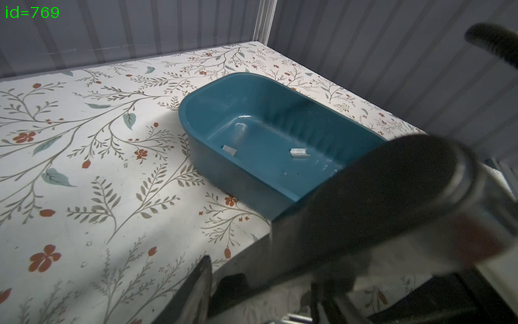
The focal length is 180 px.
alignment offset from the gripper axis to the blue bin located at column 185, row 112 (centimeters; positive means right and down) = (-6.8, -5.0)
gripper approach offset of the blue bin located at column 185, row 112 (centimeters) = 11.2
